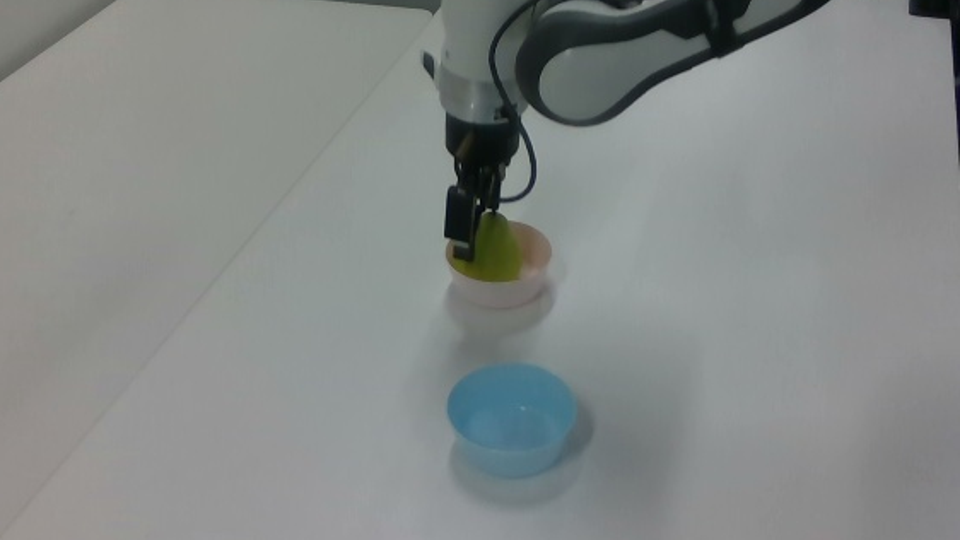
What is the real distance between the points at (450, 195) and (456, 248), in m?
0.075
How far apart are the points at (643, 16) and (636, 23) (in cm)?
0.7
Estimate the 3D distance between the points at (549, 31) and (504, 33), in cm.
9.0
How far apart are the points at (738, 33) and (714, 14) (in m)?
0.026
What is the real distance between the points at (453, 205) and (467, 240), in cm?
3.8
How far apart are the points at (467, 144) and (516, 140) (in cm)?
5.1
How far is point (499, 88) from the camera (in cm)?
93.8
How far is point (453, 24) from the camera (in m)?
0.911
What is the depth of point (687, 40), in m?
0.798
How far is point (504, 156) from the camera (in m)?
1.002
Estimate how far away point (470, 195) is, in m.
0.994
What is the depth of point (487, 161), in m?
0.999
